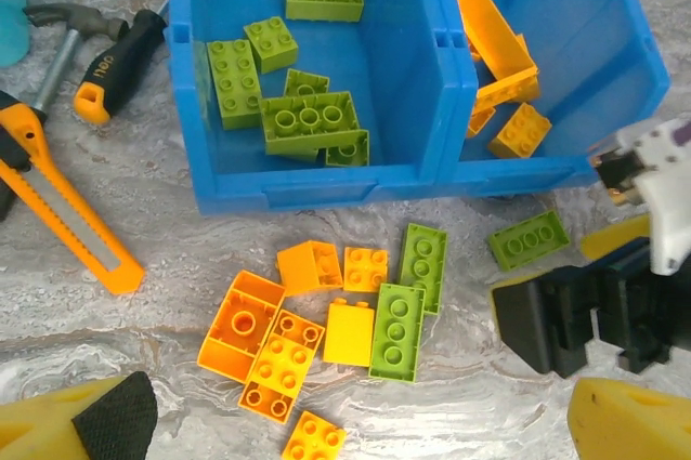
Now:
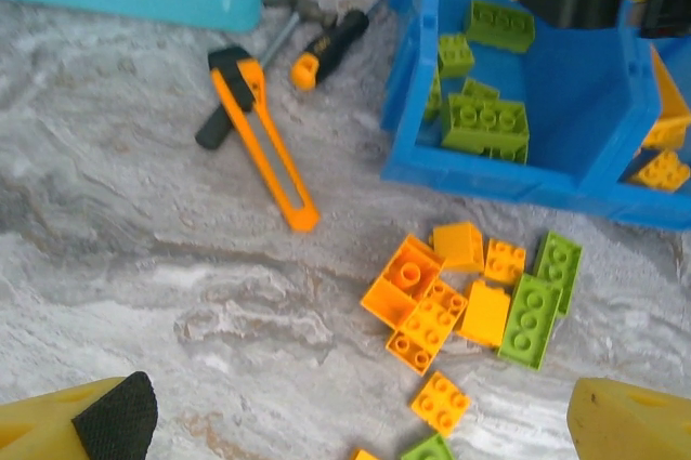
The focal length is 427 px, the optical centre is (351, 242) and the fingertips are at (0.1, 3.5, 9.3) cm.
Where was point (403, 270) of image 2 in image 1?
[234, 320]
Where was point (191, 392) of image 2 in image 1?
out of view
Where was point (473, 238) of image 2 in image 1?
[320, 256]
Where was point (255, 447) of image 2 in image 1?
out of view
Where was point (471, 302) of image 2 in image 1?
[330, 327]
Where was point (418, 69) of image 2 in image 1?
[177, 95]
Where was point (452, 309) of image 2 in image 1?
[307, 341]
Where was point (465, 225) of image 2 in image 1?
[306, 245]
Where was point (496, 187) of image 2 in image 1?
[334, 194]
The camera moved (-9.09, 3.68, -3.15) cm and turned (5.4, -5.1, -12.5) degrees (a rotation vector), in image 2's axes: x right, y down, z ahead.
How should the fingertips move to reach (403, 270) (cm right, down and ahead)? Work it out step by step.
In image 1: (234, 320)
Lens distortion: small
Corrected for the turn = (234, 320) rotated by (-5.4, 5.1, 12.5) degrees = (254, 337)
Shift in x = 254 - 403 = -149 px
Pixels from centre = 254 - 351 = -97 px
Depth = (focal length · move right - pixels from centre · move ahead) / shift = (427 · (-9.09) - (-97) · (-3.15)) / (-149) = (-3881.43 - 305.55) / (-149) = -4186.98 / (-149) = 28.1 cm
Right of the camera = (x - centre x) · depth / focal length = (403 - 351) · 28.1 / 427 = 3.4 cm
Down from the camera = (y - centre y) · depth / focal length = (270 - 242) · 28.1 / 427 = 1.8 cm
Offset = (right, down, depth) - fingertips = (3.4, 1.8, 28.1) - (0.1, 3.5, 9.3) = (3.3, -1.7, 18.8) cm
Between the fingers? no
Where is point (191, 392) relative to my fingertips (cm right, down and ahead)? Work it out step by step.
In image 1: out of view, so can't triangulate
Depth ≈ 26.9 cm
Right of the camera ≈ -10.2 cm
Down from the camera ≈ 9.6 cm
Offset = (right, down, depth) - fingertips = (-10.2, 9.6, 26.9) - (0.1, 3.5, 9.3) = (-10.3, 6.1, 17.6) cm
Between the fingers? no
